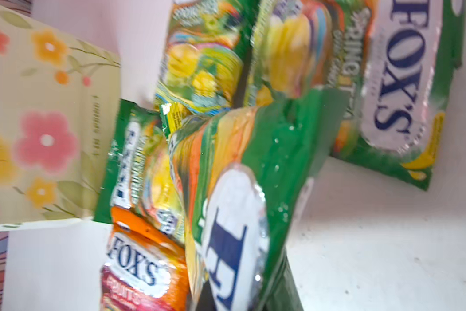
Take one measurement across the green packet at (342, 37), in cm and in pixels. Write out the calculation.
Actual span ≈ 13.7 cm
Edges: (258, 15), (455, 67)
Span in the image = √((455 − 258)² + (67 − 15)²) = 204 px
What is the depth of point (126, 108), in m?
0.358
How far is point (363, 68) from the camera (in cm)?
18.3
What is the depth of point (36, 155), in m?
0.299
